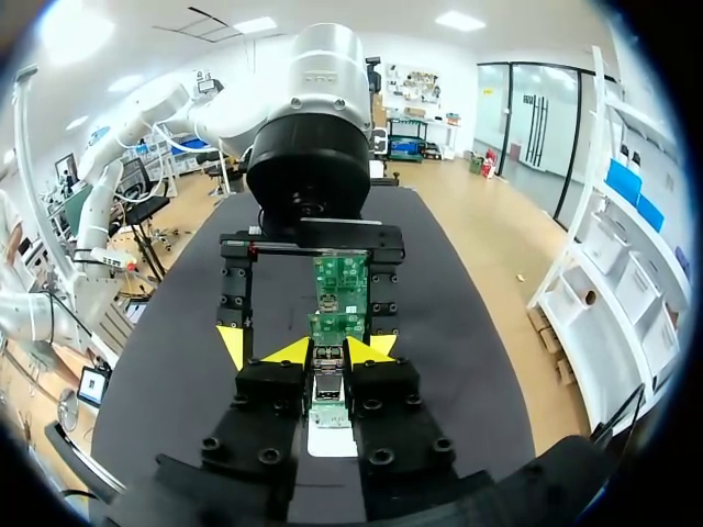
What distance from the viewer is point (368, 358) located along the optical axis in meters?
0.091

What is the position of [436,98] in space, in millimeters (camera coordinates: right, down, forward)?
(1801, -2868, 3206)

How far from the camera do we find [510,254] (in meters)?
1.591

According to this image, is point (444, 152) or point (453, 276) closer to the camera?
point (453, 276)

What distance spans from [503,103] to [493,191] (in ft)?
6.404

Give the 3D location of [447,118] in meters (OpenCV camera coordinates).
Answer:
(2.058, -2.582, 3.413)

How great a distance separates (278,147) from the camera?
0.094 metres

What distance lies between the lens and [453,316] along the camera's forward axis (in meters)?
0.345

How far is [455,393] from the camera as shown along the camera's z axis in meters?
0.242

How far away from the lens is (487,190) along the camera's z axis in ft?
8.725

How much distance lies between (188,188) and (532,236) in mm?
4774

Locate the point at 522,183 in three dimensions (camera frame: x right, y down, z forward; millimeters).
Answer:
(3153, -1234, 2879)

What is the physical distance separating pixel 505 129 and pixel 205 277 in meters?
4.676

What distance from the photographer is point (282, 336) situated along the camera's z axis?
334 millimetres

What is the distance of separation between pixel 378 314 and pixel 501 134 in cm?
468.3

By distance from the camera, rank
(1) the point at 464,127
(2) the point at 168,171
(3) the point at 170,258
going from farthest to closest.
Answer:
(1) the point at 464,127
(2) the point at 168,171
(3) the point at 170,258

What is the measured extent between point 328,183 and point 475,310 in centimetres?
36.6

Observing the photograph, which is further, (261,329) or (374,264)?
(261,329)

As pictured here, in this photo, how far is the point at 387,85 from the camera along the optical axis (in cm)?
310.3

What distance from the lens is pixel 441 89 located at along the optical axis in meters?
3.087

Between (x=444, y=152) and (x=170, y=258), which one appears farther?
(x=444, y=152)

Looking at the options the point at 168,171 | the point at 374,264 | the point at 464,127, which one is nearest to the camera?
the point at 374,264

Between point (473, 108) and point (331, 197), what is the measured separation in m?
4.985
